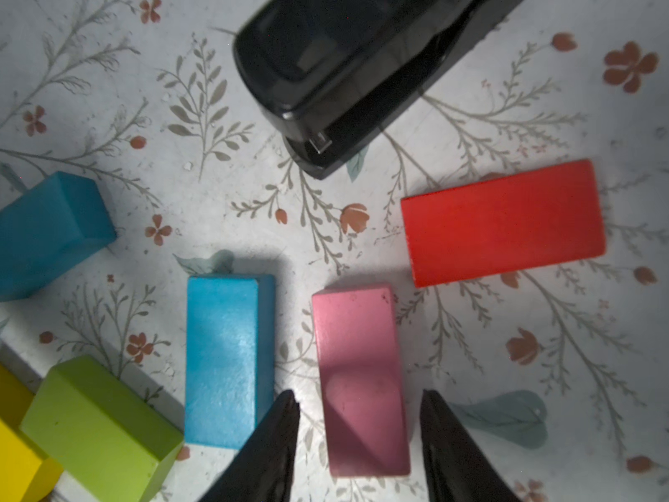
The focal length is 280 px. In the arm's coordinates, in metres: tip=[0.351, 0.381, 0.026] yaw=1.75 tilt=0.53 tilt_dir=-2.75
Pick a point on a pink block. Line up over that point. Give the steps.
Pink block: at (362, 378)
Where the gripper would land: (364, 403)
Gap right in the picture ~ -0.001 m
Gap up in the picture ~ 0.008 m
Picture right, in the arm's axes = (cos(yaw), sin(yaw)) = (cos(1.75), sin(1.75)) = (-0.178, 0.984)
Picture up, in the arm's axes = (-sin(yaw), cos(yaw)) = (-0.984, -0.178)
Move = gap right * picture right + gap up * picture up = -0.001 * (-0.178, 0.984) + 0.008 * (-0.984, -0.178) = (-0.008, -0.002) m
New position = tip + move = (0.351, 0.381) + (-0.008, -0.002) = (0.343, 0.379) m
Distance to move = sqrt((-0.008)**2 + (-0.002)**2) = 0.008 m
Lined up already (within 0.02 m)? 0.008 < 0.02, so yes
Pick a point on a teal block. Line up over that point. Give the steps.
Teal block: at (37, 234)
Where the gripper would land: (364, 403)
Gap right in the picture ~ -0.136 m
Gap up in the picture ~ 0.056 m
Picture right, in the arm's axes = (cos(yaw), sin(yaw)) = (cos(1.75), sin(1.75)) = (-0.178, 0.984)
Picture up, in the arm's axes = (-sin(yaw), cos(yaw)) = (-0.984, -0.178)
Move = gap right * picture right + gap up * picture up = -0.136 * (-0.178, 0.984) + 0.056 * (-0.984, -0.178) = (-0.031, -0.144) m
New position = tip + move = (0.351, 0.381) + (-0.031, -0.144) = (0.320, 0.237) m
Distance to move = sqrt((-0.031)**2 + (-0.144)**2) = 0.147 m
Lined up already (within 0.02 m)? 0.147 >= 0.02, so no
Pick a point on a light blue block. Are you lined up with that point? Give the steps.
Light blue block: at (229, 361)
Where the gripper would land: (364, 403)
Gap right in the picture ~ -0.050 m
Gap up in the picture ~ 0.011 m
Picture right, in the arm's axes = (cos(yaw), sin(yaw)) = (cos(1.75), sin(1.75)) = (-0.178, 0.984)
Picture up, in the arm's axes = (-sin(yaw), cos(yaw)) = (-0.984, -0.178)
Move = gap right * picture right + gap up * picture up = -0.050 * (-0.178, 0.984) + 0.011 * (-0.984, -0.178) = (-0.002, -0.051) m
New position = tip + move = (0.351, 0.381) + (-0.002, -0.051) = (0.349, 0.330) m
Distance to move = sqrt((-0.002)**2 + (-0.051)**2) = 0.051 m
Lined up (within 0.02 m)? 0.051 >= 0.02, so no
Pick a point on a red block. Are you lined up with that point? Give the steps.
Red block: at (501, 221)
Where the gripper would land: (364, 403)
Gap right in the picture ~ 0.046 m
Gap up in the picture ~ 0.058 m
Picture right, in the arm's axes = (cos(yaw), sin(yaw)) = (cos(1.75), sin(1.75)) = (-0.178, 0.984)
Picture up, in the arm's axes = (-sin(yaw), cos(yaw)) = (-0.984, -0.178)
Move = gap right * picture right + gap up * picture up = 0.046 * (-0.178, 0.984) + 0.058 * (-0.984, -0.178) = (-0.065, 0.035) m
New position = tip + move = (0.351, 0.381) + (-0.065, 0.035) = (0.286, 0.416) m
Distance to move = sqrt((-0.065)**2 + 0.035**2) = 0.074 m
Lined up (within 0.02 m)? 0.074 >= 0.02, so no
